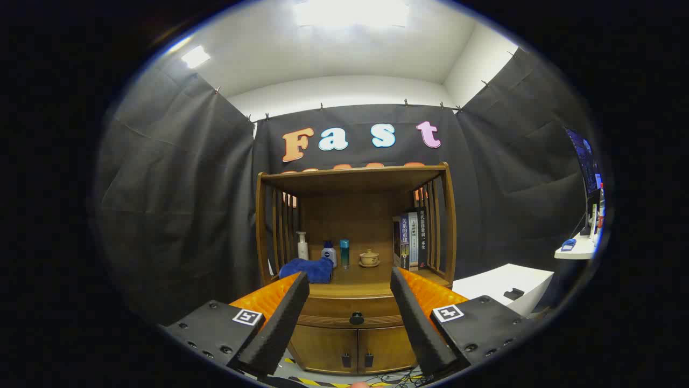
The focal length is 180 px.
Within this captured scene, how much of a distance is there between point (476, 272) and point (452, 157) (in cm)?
116.3

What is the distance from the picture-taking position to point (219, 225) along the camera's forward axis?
0.943 meters

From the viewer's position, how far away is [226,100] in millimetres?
1061

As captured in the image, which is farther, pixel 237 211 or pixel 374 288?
pixel 237 211

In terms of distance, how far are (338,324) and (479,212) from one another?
139.8 centimetres

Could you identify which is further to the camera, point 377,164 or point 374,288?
point 377,164

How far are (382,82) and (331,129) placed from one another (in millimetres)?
1560

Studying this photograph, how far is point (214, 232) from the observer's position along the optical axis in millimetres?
878

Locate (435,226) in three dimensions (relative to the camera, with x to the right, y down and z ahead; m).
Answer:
(0.314, 0.104, 0.576)

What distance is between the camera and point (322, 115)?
1580 millimetres

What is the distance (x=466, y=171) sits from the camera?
1.269m

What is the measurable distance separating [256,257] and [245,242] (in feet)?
0.606

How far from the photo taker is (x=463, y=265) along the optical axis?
1.090 m

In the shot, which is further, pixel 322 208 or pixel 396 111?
pixel 396 111

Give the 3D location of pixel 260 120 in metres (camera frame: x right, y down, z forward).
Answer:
(-1.017, -1.060, 1.657)

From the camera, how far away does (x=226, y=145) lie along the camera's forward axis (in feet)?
3.711

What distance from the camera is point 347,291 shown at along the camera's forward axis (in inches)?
17.97

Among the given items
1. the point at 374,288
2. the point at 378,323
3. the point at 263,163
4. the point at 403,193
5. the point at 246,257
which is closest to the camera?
the point at 378,323

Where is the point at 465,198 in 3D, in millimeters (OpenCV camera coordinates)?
(958, -22, 1215)

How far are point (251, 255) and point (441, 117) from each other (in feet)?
7.569

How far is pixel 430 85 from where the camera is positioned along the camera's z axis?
6.576 ft

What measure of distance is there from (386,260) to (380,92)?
7.923ft

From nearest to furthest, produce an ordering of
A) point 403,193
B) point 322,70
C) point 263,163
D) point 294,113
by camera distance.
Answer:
1. point 403,193
2. point 263,163
3. point 294,113
4. point 322,70
